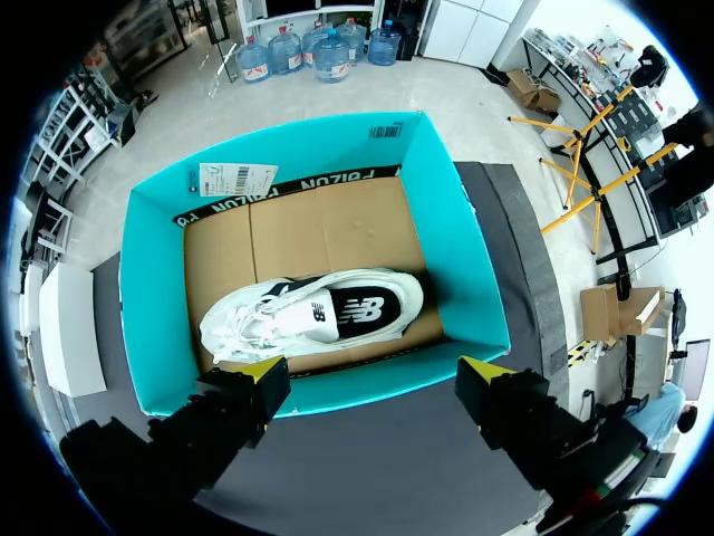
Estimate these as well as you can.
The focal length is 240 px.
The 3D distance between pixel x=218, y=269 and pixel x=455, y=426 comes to 45.8 cm.
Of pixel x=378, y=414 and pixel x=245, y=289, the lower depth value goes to pixel x=245, y=289.
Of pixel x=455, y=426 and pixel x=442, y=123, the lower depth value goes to pixel x=455, y=426.
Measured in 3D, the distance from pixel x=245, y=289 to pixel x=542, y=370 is 53.0 cm.
